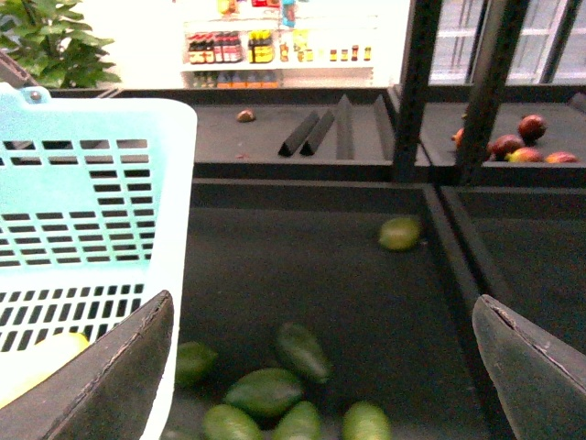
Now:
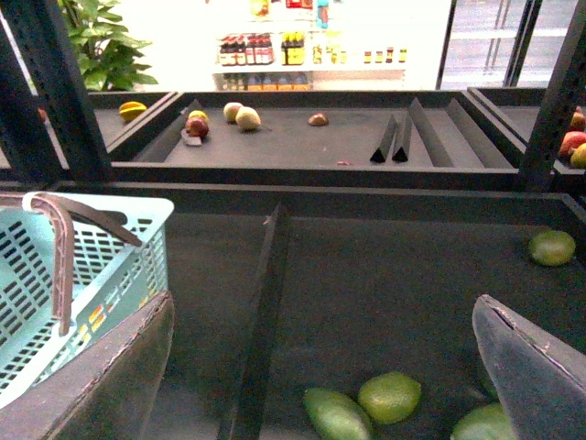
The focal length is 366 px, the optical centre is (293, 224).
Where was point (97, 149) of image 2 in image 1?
hidden
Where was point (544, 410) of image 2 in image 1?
on the gripper
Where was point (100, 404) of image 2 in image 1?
on the gripper
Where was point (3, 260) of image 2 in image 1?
out of view
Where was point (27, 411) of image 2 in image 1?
on the gripper
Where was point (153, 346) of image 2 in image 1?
on the gripper
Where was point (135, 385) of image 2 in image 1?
on the gripper
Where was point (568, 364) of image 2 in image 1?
on the gripper
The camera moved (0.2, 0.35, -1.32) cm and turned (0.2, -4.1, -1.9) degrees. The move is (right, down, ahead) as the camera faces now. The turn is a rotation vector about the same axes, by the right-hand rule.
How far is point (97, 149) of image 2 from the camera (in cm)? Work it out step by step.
Same point in image 1: hidden, so can't triangulate
Depth: about 87.5 cm
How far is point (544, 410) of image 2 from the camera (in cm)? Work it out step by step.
Same point in image 1: it moves with the camera, so can't triangulate
Depth: about 7.5 cm
